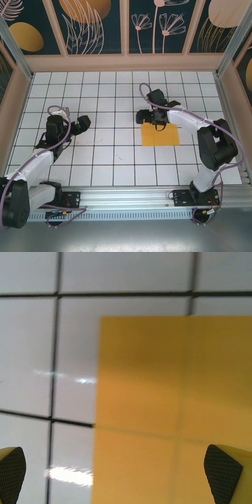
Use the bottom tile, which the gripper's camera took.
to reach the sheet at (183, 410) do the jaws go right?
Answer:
yes
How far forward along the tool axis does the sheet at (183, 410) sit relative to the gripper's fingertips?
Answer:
About 0.052 m.
